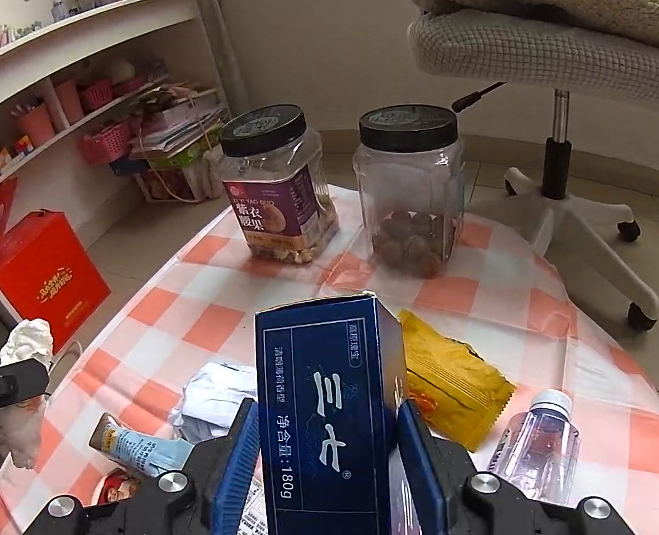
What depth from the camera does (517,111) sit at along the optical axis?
1013 mm

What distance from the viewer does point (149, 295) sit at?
1.543 feet

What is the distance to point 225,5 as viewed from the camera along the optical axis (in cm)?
108.2

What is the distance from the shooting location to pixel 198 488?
0.07 m

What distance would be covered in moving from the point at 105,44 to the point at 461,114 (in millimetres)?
1063

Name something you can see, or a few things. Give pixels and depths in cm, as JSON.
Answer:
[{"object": "yellow packet", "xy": [448, 386], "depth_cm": 26.6}, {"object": "crumpled paper ball", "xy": [213, 398], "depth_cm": 24.6}, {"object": "upright dark blue box", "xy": [332, 458], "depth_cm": 9.8}, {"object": "plastic bottle", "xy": [539, 445], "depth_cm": 19.1}]

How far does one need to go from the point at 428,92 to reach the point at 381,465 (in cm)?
119.6

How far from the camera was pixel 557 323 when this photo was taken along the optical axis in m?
0.31

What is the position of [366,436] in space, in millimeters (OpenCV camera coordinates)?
(10, 46, 98)

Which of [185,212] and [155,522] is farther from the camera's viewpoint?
[185,212]

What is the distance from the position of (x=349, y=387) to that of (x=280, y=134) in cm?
31.0

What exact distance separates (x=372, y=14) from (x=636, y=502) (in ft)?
4.04

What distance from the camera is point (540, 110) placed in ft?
3.19

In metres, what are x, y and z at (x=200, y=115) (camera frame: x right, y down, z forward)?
(-0.429, -0.524, 1.186)

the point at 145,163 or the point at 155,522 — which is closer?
the point at 155,522

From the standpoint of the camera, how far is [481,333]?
32.4 centimetres

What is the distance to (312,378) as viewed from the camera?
0.353ft

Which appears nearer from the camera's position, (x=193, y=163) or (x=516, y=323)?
(x=516, y=323)
